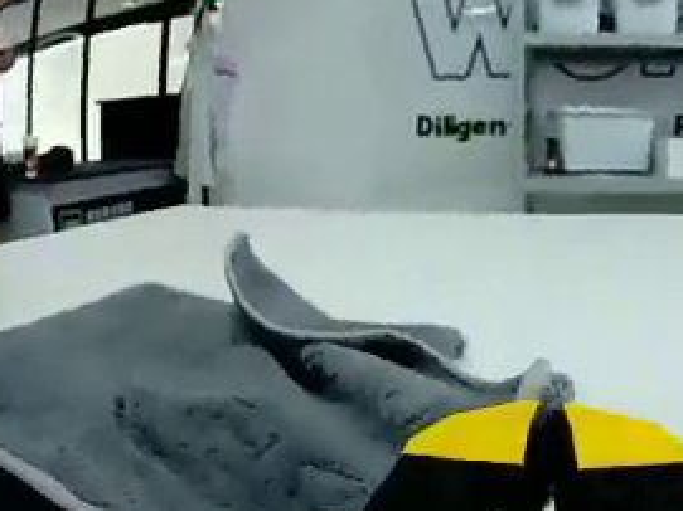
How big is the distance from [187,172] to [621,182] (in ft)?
6.685

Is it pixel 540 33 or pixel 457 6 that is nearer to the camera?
pixel 540 33

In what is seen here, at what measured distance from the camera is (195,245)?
0.784 m

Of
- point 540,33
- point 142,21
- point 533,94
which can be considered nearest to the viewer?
point 540,33

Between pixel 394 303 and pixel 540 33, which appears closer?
pixel 394 303

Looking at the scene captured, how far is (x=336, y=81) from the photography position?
265.7 centimetres

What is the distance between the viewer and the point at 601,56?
217.1cm

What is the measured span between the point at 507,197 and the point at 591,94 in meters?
0.658

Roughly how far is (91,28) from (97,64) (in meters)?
0.343

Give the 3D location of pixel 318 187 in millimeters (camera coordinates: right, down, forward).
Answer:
(-122, -348, 2801)

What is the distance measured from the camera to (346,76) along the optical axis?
264.3 cm

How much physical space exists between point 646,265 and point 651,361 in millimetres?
264

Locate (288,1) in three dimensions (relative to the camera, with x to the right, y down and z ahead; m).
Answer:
(-0.355, -1.305, 2.624)

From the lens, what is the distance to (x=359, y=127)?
2686 mm

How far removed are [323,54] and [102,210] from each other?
1383 mm

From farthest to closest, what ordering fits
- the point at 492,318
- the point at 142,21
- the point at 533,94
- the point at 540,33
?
1. the point at 142,21
2. the point at 533,94
3. the point at 540,33
4. the point at 492,318

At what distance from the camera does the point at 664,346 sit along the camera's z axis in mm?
327

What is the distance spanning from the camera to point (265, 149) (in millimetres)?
2836

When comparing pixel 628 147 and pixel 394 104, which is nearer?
pixel 628 147

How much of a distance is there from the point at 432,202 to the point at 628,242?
2082mm

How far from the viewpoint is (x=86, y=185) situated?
91.44 inches

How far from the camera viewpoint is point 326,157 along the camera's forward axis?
274.4 cm

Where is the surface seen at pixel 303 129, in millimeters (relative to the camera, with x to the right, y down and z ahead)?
(-213, -640, 2752)
